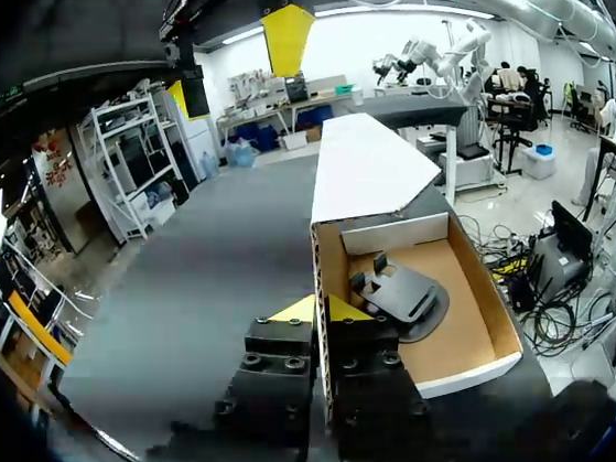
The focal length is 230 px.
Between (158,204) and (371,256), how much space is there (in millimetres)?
3294

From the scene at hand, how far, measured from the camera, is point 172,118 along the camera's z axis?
3.19 m

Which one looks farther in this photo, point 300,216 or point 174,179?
point 174,179

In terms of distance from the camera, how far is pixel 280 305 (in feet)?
0.85

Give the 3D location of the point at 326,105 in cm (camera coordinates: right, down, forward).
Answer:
(34.0, -243.4, 404.7)

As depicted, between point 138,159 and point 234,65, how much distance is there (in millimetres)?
3081

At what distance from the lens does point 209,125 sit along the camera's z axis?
4.09 metres

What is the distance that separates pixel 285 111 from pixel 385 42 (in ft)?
8.33

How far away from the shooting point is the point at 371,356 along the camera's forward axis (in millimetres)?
72

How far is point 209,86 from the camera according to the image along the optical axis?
3933 millimetres

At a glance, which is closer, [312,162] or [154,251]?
[154,251]

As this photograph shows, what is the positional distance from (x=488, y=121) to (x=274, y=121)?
400.6 cm

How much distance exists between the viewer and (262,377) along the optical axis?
0.214 feet

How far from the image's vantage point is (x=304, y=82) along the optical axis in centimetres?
370.5

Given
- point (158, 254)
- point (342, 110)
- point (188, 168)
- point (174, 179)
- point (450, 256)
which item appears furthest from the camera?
point (342, 110)

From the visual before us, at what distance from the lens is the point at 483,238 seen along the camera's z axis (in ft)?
3.84

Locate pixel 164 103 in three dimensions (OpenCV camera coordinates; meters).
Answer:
(-2.558, -2.147, 3.047)

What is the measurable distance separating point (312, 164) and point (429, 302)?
0.53 metres

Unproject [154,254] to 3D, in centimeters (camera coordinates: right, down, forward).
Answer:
(-35.1, 5.9, 44.9)

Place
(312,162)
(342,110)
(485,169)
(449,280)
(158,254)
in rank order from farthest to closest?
(342,110) → (485,169) → (312,162) → (158,254) → (449,280)

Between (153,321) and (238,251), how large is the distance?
185 millimetres

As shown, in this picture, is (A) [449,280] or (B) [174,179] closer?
(A) [449,280]

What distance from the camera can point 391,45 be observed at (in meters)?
3.33
